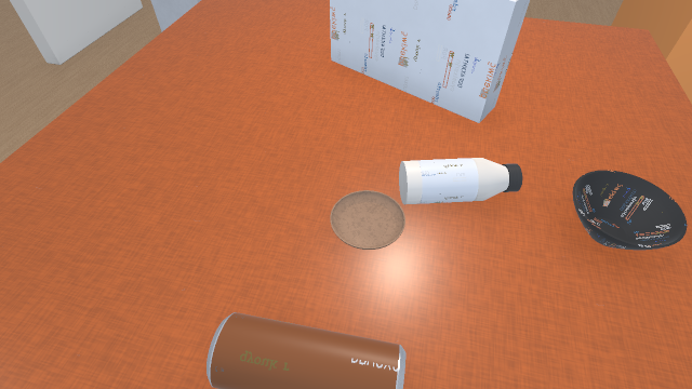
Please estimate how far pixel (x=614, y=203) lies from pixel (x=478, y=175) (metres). about 0.147m
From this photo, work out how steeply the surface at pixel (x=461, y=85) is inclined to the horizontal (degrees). about 90 degrees
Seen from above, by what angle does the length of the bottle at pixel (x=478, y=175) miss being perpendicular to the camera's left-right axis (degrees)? about 86 degrees
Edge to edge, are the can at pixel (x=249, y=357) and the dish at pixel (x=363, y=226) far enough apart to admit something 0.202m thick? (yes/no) no
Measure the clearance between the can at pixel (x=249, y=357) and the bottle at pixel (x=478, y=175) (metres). about 0.154m
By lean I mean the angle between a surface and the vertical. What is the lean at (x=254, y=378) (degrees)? about 39 degrees
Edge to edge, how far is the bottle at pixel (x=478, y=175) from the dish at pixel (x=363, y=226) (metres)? about 0.005m
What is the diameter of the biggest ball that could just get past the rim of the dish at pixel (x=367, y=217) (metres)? about 0.073m
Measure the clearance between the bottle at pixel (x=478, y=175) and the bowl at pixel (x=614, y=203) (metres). about 0.046m
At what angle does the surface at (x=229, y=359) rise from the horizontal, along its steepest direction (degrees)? about 31 degrees
